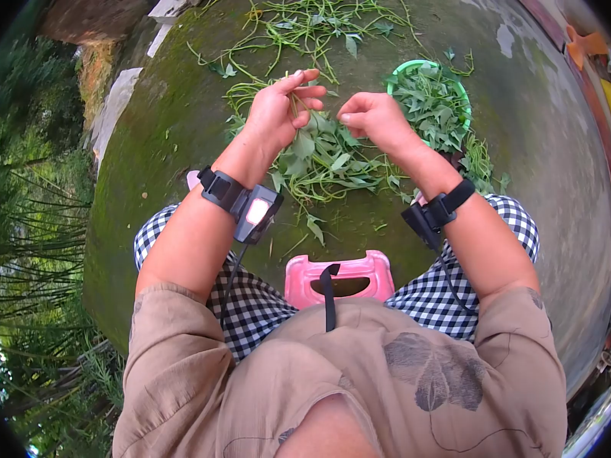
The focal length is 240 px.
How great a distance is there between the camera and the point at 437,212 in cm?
25.9

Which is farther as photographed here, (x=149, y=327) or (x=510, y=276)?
(x=510, y=276)

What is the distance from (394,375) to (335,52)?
863 mm

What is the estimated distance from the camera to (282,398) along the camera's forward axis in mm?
169

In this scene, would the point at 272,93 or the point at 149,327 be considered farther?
the point at 272,93

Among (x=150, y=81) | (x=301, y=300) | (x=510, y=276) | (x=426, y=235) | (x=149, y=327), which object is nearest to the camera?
(x=149, y=327)

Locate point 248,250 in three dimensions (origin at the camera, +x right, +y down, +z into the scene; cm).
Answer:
(-20.4, 7.8, 83.1)

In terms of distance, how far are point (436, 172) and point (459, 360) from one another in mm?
211

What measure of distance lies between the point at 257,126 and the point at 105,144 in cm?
203.5

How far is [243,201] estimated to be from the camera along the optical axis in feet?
0.87

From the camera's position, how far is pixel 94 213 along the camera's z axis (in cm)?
89.1

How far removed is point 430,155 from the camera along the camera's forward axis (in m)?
0.24

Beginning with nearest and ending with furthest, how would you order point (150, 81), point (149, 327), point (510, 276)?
point (149, 327)
point (510, 276)
point (150, 81)

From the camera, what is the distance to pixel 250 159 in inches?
10.58

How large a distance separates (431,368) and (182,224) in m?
0.30

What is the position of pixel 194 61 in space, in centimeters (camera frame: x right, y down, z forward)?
(-43.1, -64.3, 66.1)

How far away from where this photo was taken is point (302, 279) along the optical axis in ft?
2.22

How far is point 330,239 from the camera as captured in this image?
77.8 centimetres

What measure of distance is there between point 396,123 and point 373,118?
0.03 meters

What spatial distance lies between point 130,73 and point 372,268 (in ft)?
7.35

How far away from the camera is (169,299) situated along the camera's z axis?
21.5 cm

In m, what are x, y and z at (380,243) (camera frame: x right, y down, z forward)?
(0.253, 0.049, 0.767)

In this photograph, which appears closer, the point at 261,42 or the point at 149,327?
the point at 149,327
